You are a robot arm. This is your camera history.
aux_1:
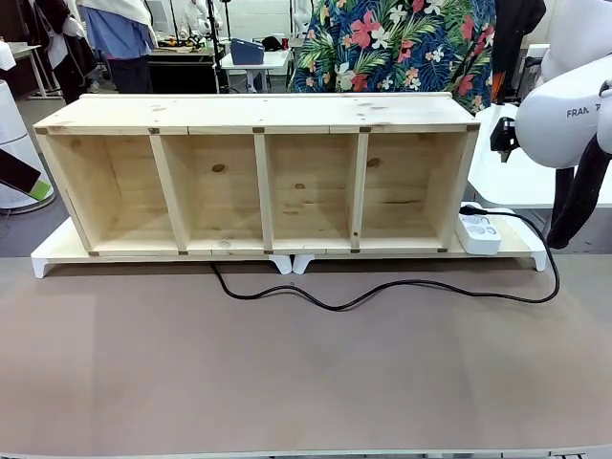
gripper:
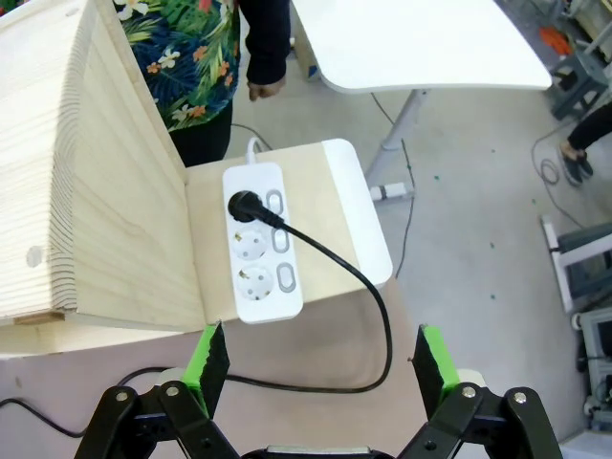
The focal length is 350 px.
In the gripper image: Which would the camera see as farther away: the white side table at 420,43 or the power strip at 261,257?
white side table
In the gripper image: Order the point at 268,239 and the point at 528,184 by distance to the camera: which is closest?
point at 268,239
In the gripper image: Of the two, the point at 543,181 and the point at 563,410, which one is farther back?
point at 543,181
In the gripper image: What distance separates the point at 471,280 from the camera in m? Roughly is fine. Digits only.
1.4
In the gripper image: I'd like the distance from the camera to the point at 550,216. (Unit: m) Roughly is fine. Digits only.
1.6
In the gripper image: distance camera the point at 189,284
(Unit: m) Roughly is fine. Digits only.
0.3
